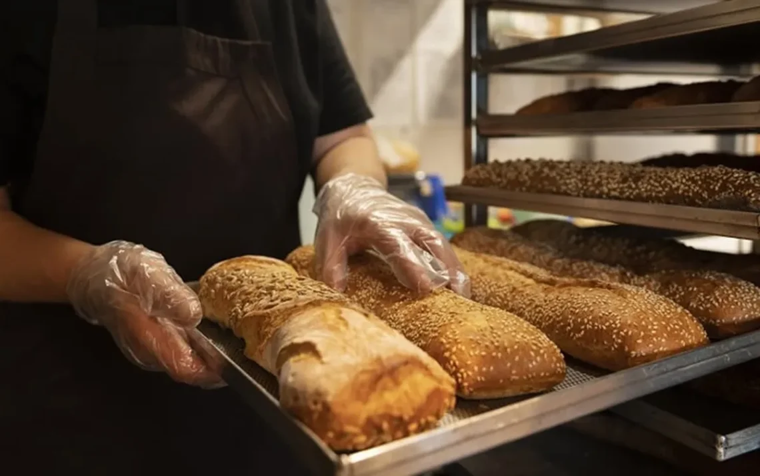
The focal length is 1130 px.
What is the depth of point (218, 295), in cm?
121.5
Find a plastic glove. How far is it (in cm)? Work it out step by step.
Position in the image: (382, 236)
Edge pixels: (315, 204), (469, 280)
Span in pixels = √((469 - 315)² + (280 - 204)²) = 172 px
Actual span ≈ 18.9 cm
Distance from the camera = focal length × actual span / span in pixels = 1130 × 18.9 / 172 = 124.2 cm
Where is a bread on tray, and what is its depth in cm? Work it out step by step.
Position in the image: (454, 331)
Edge pixels: (294, 251), (557, 383)
Span in pixels = √((557 - 294)² + (383 - 251)²) = 294 px
Actual span ≈ 27.7 cm
Distance from the camera = focal length × actual span / span in pixels = 1130 × 27.7 / 294 = 106.5 cm
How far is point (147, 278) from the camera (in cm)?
113.5
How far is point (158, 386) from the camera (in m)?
1.337
